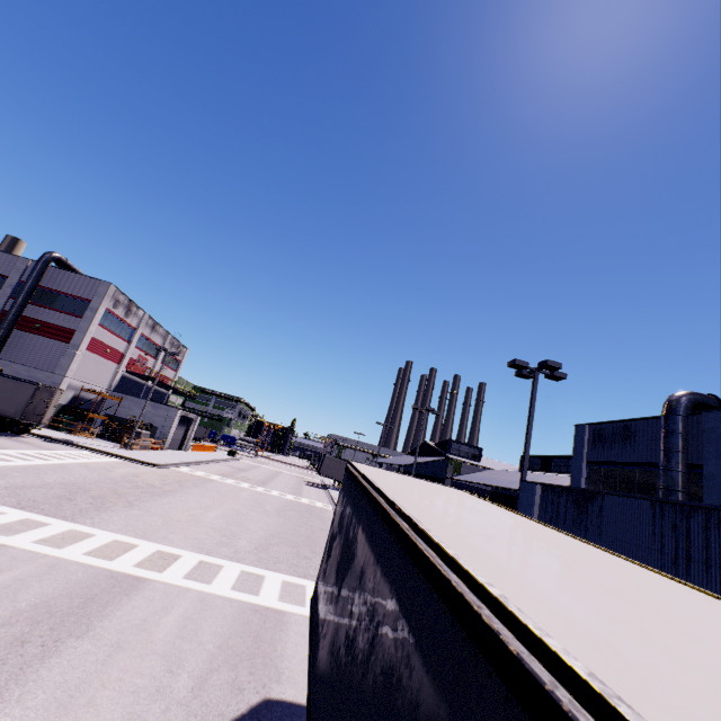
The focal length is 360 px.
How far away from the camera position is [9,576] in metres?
8.00

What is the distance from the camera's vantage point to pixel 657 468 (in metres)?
17.6

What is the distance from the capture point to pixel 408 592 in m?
2.37

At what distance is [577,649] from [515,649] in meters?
0.20

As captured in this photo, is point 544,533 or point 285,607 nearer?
point 544,533

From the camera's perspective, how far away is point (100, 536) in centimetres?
1166

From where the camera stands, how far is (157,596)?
8.84 meters

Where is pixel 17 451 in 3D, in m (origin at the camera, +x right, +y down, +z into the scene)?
(-20.25, 5.35, 21.28)

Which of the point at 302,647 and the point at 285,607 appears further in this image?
the point at 285,607

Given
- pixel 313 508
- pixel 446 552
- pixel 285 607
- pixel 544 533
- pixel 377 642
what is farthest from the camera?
pixel 313 508

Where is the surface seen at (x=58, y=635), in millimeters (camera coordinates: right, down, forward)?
(-5464, 4975, 6512)

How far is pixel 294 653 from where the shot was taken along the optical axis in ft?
26.1

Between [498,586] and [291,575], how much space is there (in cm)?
1335

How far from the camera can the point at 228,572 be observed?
11508mm

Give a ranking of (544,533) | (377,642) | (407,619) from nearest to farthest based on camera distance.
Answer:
(407,619) → (377,642) → (544,533)

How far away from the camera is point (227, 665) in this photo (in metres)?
6.96

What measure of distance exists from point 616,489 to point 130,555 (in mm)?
22656

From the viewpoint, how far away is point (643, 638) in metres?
1.49

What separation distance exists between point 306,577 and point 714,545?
1153 cm

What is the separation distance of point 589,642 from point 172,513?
63.2 feet

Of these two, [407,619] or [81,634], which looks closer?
[407,619]

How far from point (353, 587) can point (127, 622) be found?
6.61 meters

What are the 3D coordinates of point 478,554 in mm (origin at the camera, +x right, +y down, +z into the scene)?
(712, 1176, 2182)
